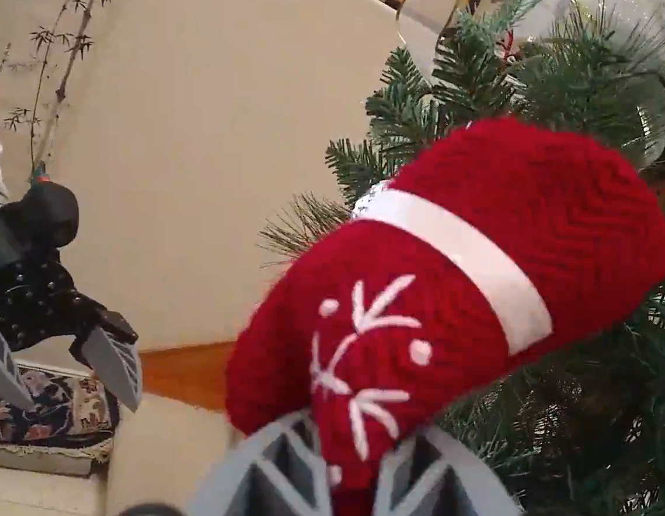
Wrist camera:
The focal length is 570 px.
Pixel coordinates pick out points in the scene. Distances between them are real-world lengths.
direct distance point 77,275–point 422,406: 168 centimetres
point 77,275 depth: 160 centimetres
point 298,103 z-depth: 159 centimetres
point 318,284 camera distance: 10 centimetres
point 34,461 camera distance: 145 centimetres
